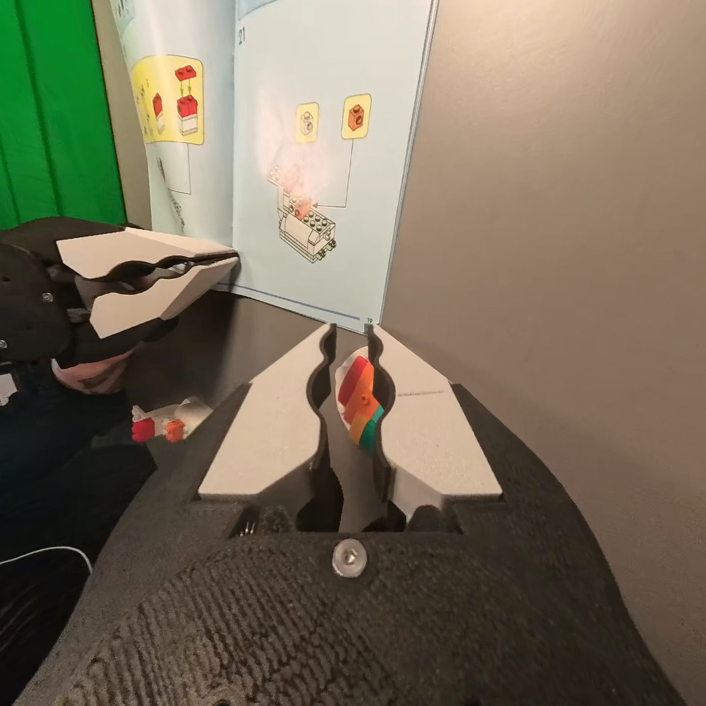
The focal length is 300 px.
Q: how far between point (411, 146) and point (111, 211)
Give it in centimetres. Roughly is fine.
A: ~30 centimetres.
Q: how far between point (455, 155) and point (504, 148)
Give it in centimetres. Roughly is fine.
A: ~2 centimetres.
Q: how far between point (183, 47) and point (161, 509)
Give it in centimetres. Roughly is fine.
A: ~24 centimetres.
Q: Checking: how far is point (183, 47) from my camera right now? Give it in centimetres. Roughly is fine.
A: ~17 centimetres.
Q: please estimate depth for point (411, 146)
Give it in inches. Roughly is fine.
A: ~5 inches.
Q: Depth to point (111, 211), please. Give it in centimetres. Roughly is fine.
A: ~28 centimetres.
